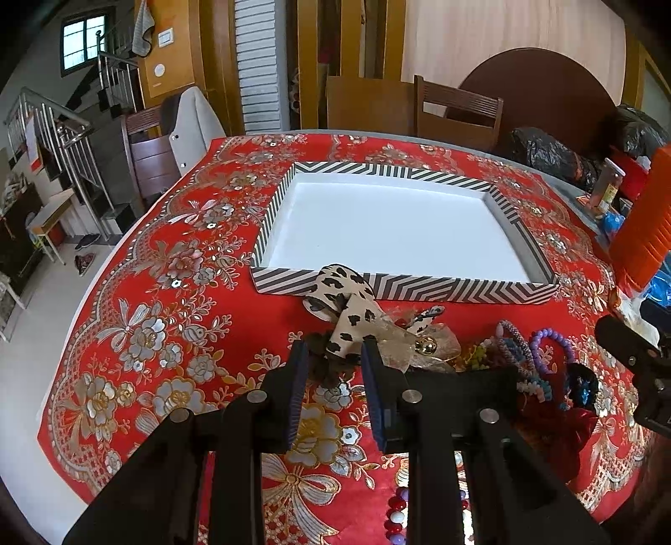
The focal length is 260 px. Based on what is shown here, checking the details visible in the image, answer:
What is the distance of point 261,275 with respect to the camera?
8.73 inches

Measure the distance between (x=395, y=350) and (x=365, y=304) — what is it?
3.2cm

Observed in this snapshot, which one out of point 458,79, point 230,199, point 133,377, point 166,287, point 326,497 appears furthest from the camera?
point 458,79

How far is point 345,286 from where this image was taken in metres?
0.16

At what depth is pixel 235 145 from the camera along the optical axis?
0.53m

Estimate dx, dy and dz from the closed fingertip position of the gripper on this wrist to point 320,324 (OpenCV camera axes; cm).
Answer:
(-1.3, 0.3, 9.5)

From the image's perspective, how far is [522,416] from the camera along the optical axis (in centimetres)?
14.9

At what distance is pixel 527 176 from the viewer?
50.1 centimetres

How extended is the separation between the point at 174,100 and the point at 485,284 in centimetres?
109.8

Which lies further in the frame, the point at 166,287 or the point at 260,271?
the point at 166,287

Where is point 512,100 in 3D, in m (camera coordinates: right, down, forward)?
(0.816, -0.837, 0.752)

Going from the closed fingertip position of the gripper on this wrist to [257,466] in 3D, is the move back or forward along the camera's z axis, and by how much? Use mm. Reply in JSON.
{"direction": "back", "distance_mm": 78}

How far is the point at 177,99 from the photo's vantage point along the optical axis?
644 mm

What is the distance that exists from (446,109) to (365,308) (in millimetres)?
1279

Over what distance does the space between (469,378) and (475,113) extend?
3.736 ft

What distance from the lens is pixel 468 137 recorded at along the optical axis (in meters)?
0.83

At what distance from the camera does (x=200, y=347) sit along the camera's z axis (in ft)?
0.67

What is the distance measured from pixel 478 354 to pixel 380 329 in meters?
0.11

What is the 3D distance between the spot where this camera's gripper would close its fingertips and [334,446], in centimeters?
8.7

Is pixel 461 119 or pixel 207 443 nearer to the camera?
pixel 207 443

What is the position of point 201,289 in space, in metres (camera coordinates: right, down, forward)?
(-0.143, 0.008, 0.249)

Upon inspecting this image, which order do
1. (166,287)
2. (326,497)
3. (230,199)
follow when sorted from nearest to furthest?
(326,497), (166,287), (230,199)

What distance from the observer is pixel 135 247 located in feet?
0.97

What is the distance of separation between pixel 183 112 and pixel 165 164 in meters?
0.23

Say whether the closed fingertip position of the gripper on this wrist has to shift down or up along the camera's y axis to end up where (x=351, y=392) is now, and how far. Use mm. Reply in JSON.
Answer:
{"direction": "down", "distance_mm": 50}

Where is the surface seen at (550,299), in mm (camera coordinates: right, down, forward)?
(271, 23, 243)

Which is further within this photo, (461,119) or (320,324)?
(461,119)
